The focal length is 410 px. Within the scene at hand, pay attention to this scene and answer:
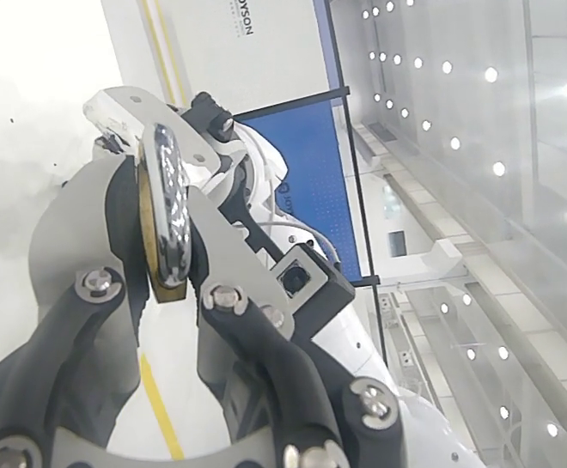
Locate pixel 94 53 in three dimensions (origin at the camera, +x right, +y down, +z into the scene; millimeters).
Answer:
(-197, -193, 392)

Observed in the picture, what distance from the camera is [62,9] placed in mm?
333

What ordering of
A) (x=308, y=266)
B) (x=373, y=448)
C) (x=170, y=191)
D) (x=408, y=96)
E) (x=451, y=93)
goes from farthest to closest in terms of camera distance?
(x=408, y=96) → (x=451, y=93) → (x=308, y=266) → (x=170, y=191) → (x=373, y=448)

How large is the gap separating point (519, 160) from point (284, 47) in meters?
3.835

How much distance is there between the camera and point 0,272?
225 mm

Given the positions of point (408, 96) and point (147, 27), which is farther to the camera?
point (408, 96)

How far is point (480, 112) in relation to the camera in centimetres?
575.0

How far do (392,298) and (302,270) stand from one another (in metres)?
6.650

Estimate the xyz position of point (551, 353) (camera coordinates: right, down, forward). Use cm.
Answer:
(298.5, 134.0, 545.9)

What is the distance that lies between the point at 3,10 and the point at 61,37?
81mm

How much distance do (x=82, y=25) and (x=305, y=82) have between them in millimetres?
2629

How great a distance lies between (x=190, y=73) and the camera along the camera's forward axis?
278.4 centimetres

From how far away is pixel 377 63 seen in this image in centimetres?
677.4

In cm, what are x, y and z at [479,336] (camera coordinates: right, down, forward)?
(256.0, 134.7, 629.2)

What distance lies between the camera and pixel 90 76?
37.9 centimetres

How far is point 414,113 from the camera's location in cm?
689.9

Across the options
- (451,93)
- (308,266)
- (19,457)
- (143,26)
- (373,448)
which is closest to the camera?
(19,457)

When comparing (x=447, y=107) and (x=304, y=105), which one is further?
(x=447, y=107)

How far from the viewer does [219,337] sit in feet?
0.282

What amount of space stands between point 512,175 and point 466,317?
2009mm

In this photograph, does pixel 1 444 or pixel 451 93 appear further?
pixel 451 93

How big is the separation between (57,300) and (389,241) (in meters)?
6.878

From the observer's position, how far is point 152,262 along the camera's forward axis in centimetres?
10.6
